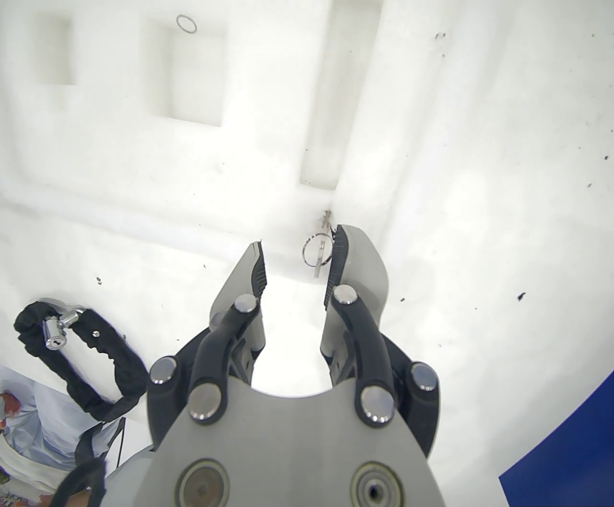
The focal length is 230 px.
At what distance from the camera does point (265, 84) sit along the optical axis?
0.134 m

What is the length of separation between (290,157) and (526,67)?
5.94 inches

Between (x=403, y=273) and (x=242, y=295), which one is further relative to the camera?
(x=403, y=273)

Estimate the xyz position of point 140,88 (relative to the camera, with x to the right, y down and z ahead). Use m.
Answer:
(-0.105, -0.103, 0.142)

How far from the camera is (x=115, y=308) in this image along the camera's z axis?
0.847 ft

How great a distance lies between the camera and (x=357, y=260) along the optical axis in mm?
97

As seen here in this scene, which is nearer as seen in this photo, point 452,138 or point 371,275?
point 371,275

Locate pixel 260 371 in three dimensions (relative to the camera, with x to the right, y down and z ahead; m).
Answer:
(-0.046, 0.145, 0.261)

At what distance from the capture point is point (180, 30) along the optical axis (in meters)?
0.125

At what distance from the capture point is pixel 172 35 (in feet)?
0.415

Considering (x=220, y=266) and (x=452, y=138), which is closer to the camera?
(x=452, y=138)

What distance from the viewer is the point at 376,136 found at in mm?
141

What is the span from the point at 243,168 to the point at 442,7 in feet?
0.476

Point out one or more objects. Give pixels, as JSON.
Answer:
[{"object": "key", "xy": [321, 249]}]

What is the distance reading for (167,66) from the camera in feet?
0.443

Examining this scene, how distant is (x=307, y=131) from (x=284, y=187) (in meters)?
0.039

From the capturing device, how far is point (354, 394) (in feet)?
0.199

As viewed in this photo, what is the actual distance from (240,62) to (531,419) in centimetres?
43.6
